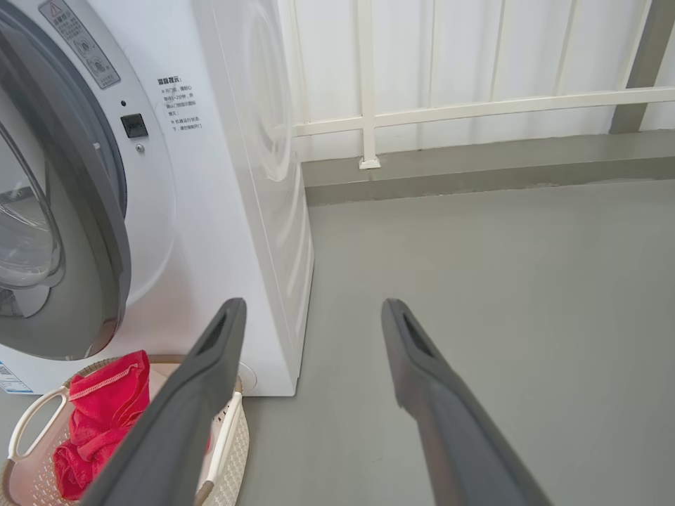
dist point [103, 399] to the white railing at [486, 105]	1199 mm
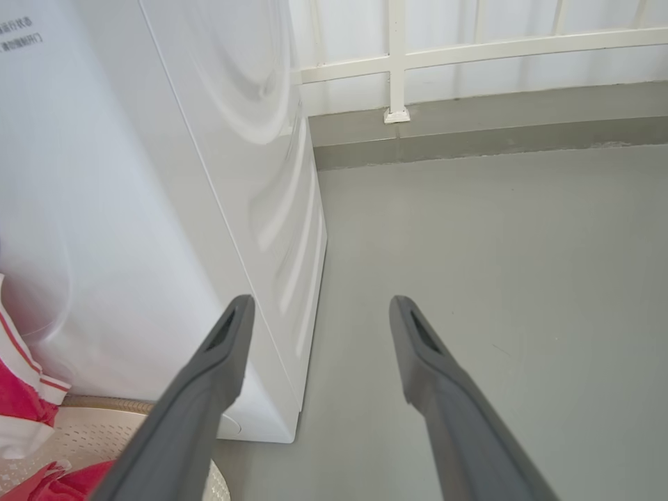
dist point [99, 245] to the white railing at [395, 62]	932 mm
